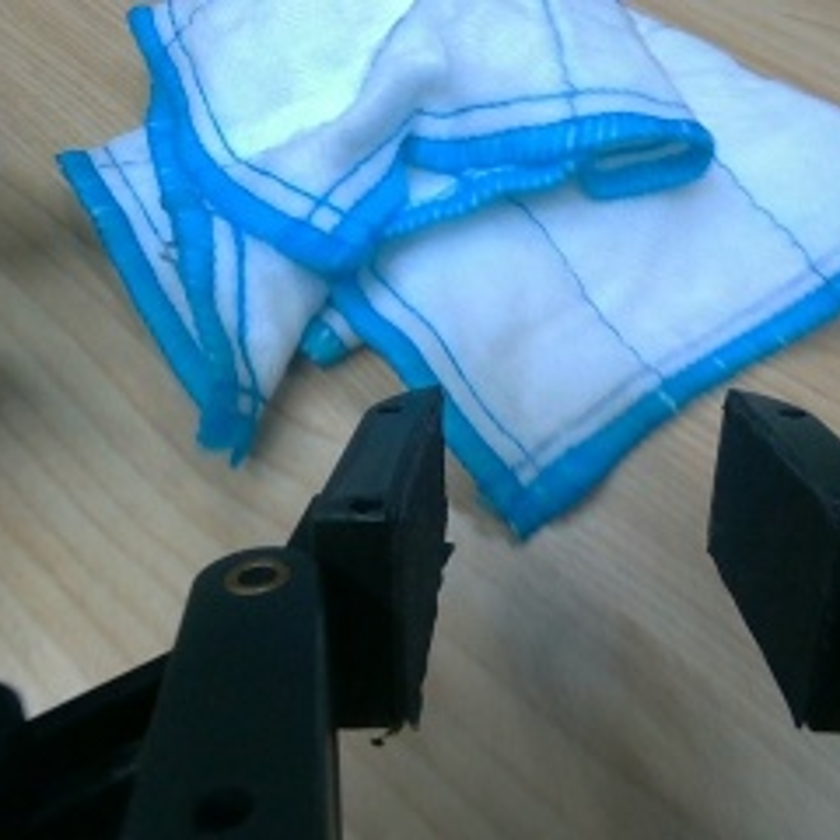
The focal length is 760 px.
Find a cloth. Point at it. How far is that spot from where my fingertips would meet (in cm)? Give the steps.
Where the fingertips would meet: pixel (566, 463), depth ≈ 11.2 cm
Cloth: pixel (565, 264), depth ≈ 15.9 cm
Ahead = object depth − fingertip depth = 15.9 − 11.2 = 4.7 cm
Right of the fingertips ≈ 0.3 cm
Down from the fingertips ≈ -3.9 cm
Distance = √(ahead² + right² + down²) = √(4.7² + 0.3² + (-3.9)²) = 6.1 cm
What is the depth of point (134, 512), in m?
0.14
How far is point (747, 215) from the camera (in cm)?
17.1
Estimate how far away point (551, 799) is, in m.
0.11
